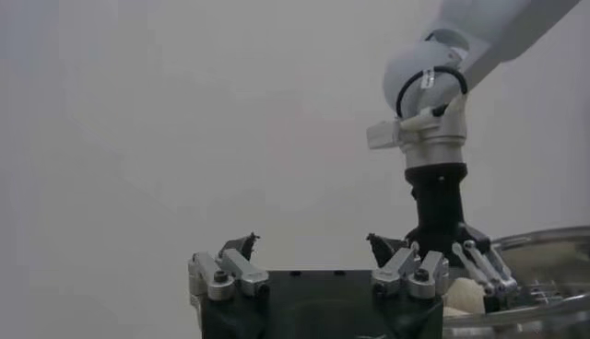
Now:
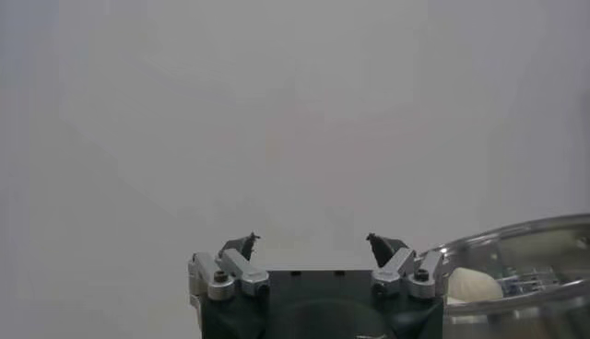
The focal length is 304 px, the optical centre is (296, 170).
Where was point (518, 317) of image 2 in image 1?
[520, 331]
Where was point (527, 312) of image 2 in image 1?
[529, 326]
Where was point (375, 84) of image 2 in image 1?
[378, 91]
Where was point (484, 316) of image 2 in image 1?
[488, 328]
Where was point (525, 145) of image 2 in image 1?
[527, 154]
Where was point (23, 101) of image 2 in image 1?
[29, 103]
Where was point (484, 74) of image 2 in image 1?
[487, 83]
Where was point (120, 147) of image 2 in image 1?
[123, 151]
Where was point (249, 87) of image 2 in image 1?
[253, 93]
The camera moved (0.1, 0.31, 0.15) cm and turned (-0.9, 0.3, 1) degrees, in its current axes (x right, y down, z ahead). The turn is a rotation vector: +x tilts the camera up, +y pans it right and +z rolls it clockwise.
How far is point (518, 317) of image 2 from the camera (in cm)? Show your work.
Match in image 1: (520, 331)
Lens distortion: small
Without the rotation = (520, 331) rotated by (0.9, -0.3, -1) degrees = (518, 320)
Shift in y = 320 − 317 = 3 px, too small to triangulate
Estimated depth ≈ 23.2 cm
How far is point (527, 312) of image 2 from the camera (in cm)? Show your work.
Match in image 1: (529, 326)
Lens distortion: small
Without the rotation = (529, 326) rotated by (0.9, -0.3, -1) degrees = (527, 315)
Shift in y = 315 − 312 = 3 px, too small to triangulate
Estimated depth ≈ 22.9 cm
